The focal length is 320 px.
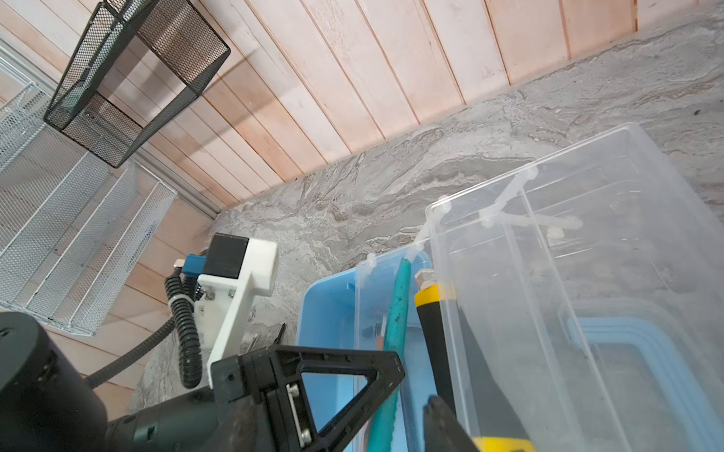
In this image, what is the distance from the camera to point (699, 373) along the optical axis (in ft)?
0.73

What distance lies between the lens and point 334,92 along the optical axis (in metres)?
0.56

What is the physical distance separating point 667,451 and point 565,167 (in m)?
0.17

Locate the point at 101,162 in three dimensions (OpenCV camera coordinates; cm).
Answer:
(-53.7, -12.2, 60.7)

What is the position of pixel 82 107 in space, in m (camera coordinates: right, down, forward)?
(-0.522, -0.208, 0.550)

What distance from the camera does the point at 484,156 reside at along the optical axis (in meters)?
0.42

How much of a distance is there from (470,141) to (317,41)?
27.3 cm

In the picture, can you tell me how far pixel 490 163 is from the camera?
41.1 cm

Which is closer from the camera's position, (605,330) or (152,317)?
(605,330)

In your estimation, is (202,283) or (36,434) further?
(202,283)

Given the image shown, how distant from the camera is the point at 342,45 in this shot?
49.6 cm

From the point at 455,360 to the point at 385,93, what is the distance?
45.8 centimetres

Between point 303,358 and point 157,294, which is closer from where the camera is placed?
point 303,358

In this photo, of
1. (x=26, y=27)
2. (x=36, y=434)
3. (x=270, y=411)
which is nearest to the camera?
(x=36, y=434)

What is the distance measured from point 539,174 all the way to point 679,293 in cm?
13.9

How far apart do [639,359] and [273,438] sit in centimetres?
25.3

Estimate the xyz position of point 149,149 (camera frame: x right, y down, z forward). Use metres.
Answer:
(-0.532, -0.178, 0.747)

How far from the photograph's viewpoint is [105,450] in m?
0.14

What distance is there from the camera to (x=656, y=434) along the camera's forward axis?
0.22m

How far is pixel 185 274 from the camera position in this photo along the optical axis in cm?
19.4

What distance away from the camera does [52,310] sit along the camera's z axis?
1.781 ft

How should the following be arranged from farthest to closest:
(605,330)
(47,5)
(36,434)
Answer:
(47,5) → (605,330) → (36,434)

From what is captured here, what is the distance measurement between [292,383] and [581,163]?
21.0 centimetres
